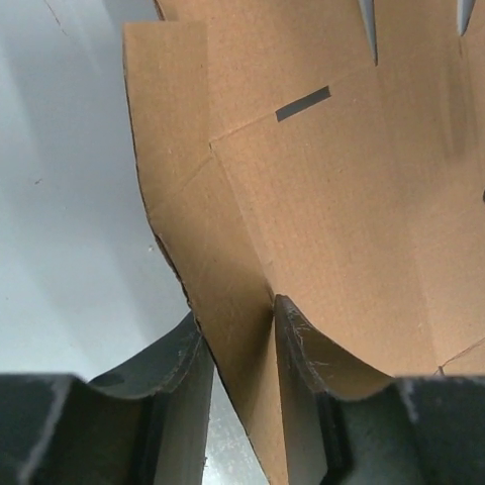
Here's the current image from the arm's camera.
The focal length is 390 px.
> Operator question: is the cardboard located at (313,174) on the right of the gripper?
yes
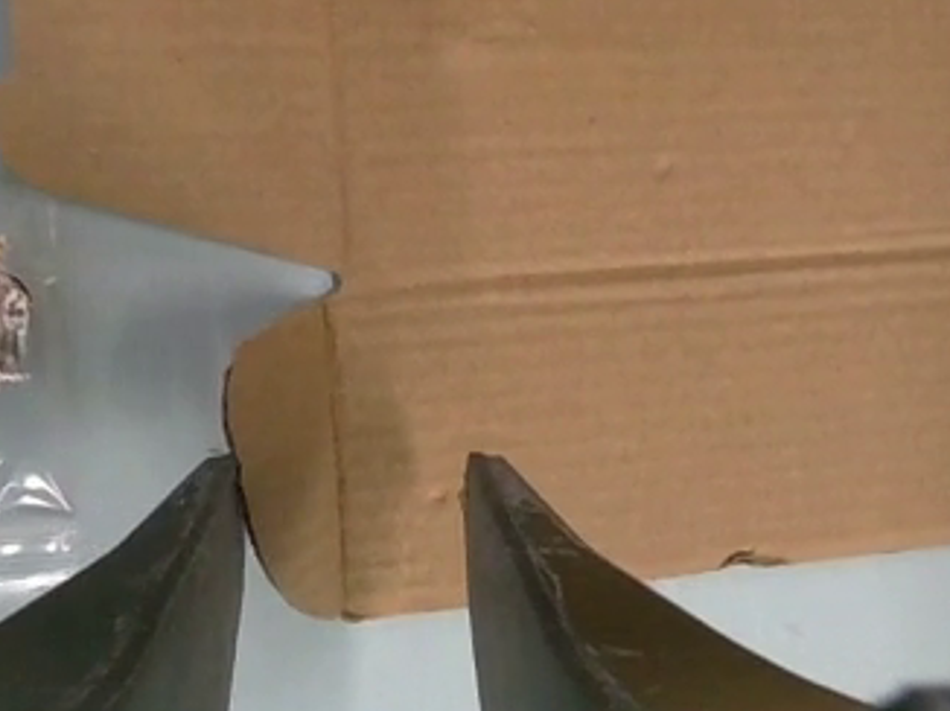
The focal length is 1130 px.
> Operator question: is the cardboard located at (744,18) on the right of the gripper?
yes
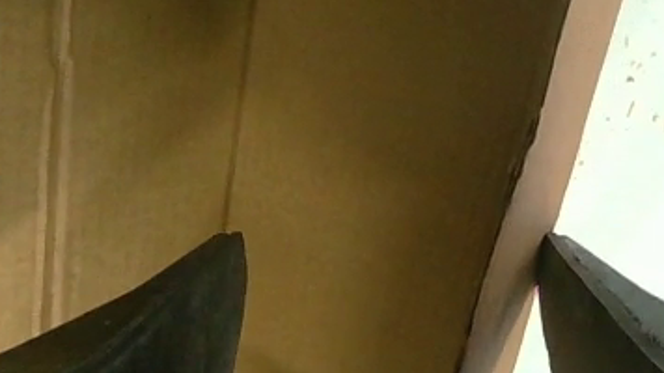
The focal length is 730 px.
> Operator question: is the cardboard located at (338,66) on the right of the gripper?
no
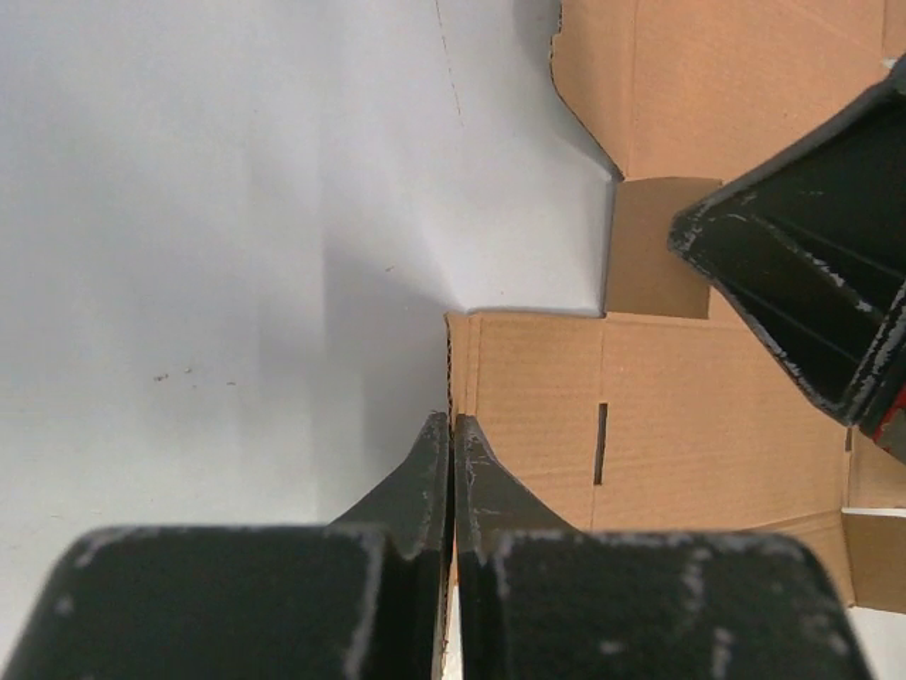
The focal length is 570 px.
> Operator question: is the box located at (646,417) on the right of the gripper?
yes
